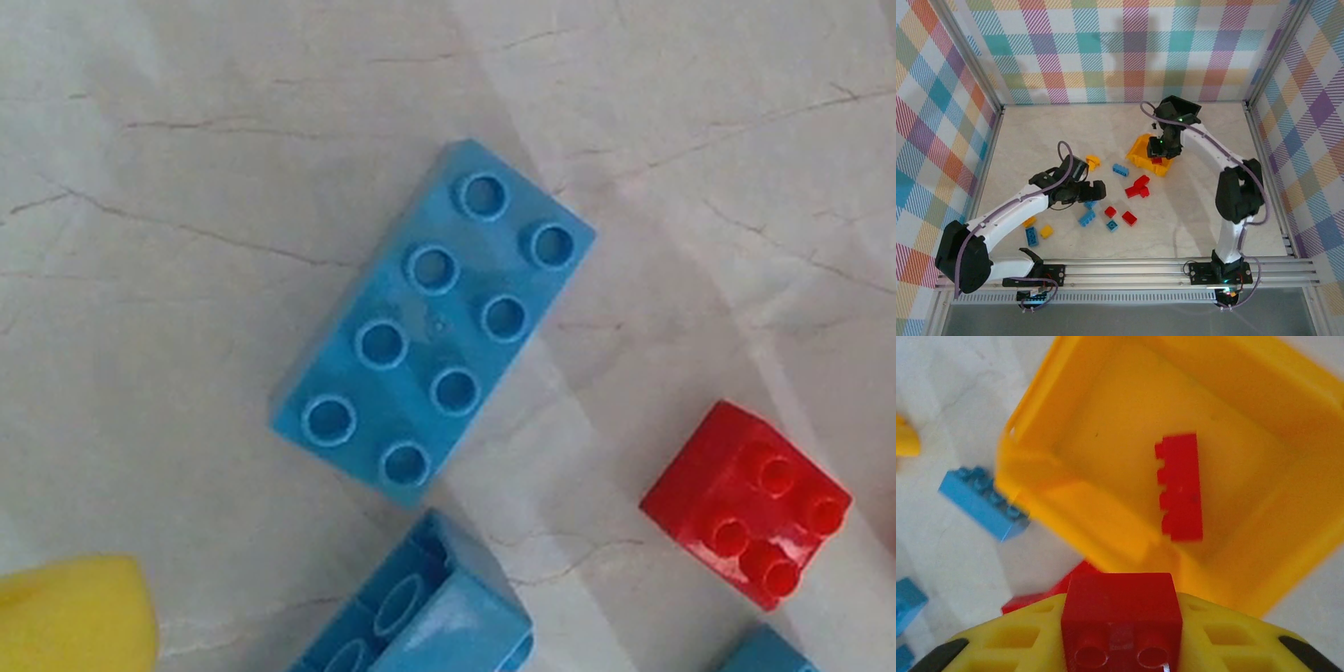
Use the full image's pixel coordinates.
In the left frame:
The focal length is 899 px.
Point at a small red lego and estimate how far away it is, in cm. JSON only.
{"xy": [747, 501], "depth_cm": 18.8}
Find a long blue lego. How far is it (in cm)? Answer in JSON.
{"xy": [433, 317], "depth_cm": 16.5}
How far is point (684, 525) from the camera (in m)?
0.186
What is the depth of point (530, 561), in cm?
19.5
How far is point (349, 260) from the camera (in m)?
0.178
